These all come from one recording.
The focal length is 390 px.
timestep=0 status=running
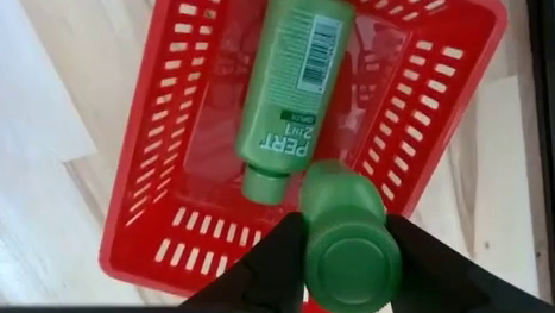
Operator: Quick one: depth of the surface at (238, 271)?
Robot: about 3 inches
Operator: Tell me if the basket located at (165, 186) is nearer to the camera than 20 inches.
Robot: yes
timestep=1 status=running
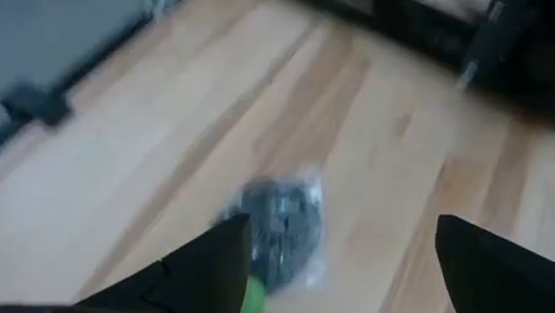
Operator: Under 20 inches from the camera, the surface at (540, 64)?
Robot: yes
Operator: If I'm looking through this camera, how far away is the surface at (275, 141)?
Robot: about 14 inches
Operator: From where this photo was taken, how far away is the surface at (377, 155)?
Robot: about 14 inches
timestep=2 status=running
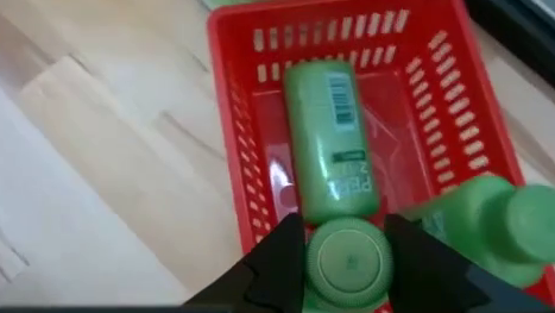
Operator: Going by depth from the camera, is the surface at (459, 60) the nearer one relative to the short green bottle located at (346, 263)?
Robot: no
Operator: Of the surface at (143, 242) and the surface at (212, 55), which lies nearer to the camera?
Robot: the surface at (212, 55)
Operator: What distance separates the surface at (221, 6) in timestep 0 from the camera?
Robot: about 7 inches
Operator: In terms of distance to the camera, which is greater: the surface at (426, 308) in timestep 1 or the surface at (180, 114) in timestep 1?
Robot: the surface at (180, 114) in timestep 1
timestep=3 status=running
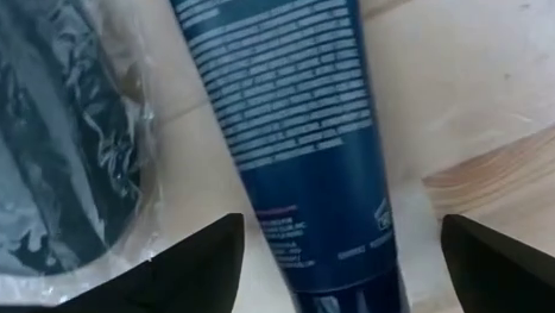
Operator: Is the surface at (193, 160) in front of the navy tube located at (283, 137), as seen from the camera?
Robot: no
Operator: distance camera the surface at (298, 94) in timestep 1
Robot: about 15 inches
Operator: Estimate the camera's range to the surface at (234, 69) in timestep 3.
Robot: about 3 inches
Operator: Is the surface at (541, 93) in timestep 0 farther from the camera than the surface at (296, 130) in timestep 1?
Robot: no
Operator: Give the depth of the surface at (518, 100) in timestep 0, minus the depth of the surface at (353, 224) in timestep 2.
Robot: 4 inches
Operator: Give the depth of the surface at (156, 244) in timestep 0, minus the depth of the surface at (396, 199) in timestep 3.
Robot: 3 inches
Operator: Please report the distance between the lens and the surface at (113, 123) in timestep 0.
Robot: about 8 inches
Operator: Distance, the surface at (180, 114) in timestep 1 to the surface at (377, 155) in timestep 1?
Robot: about 7 inches
